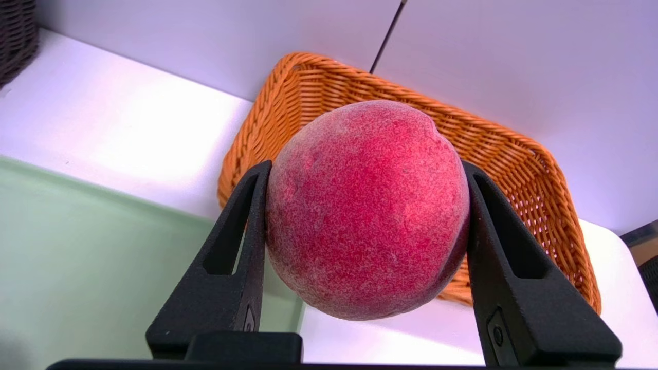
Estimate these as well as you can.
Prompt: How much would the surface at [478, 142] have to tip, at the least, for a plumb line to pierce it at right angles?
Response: 73°.

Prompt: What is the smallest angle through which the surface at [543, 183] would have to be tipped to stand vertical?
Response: 13°.

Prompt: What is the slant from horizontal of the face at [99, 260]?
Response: 0°.

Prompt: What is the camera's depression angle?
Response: 51°.

